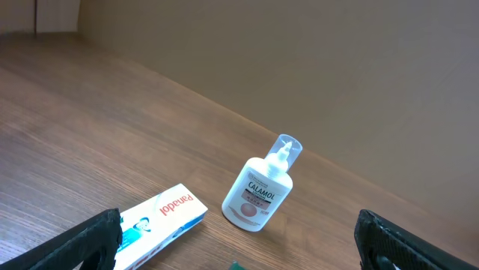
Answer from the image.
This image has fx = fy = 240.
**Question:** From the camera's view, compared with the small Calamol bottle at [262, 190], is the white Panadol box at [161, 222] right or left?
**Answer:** Left

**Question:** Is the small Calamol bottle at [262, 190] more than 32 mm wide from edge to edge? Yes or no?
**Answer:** Yes

